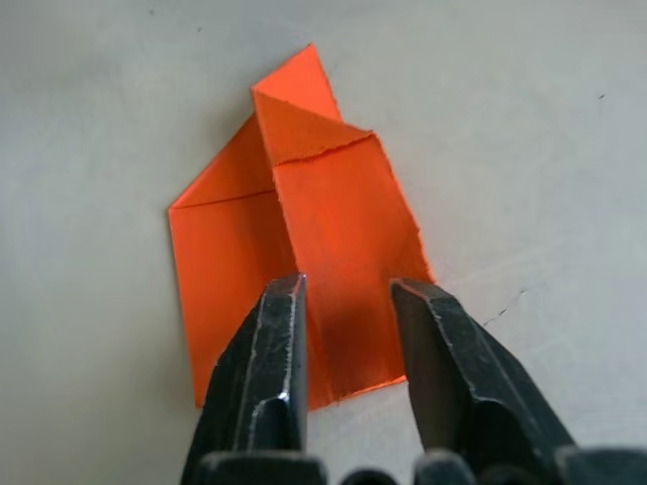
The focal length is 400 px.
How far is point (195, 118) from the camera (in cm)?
16.2
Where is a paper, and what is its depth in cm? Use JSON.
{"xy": [299, 194], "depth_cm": 12.7}
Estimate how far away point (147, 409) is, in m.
0.12
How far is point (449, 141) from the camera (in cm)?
15.9
